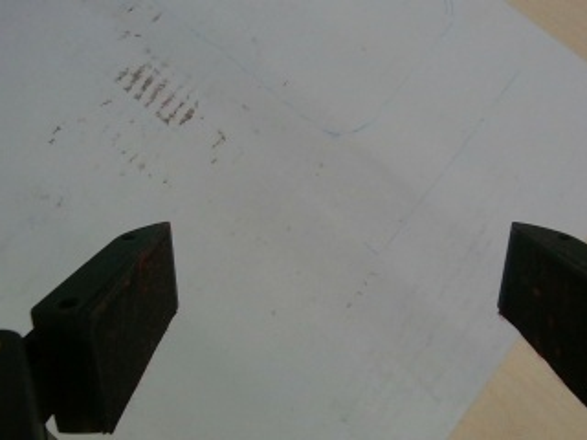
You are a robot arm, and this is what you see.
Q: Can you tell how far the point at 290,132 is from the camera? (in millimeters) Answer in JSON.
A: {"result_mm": 315}
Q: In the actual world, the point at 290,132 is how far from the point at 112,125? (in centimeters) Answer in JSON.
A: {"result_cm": 13.9}
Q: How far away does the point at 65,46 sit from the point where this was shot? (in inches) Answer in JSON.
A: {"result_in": 12.8}
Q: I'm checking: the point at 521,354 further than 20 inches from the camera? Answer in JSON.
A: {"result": false}
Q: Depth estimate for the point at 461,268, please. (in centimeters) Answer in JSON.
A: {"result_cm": 29.6}
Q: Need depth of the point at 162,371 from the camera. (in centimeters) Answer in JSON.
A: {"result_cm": 27.9}
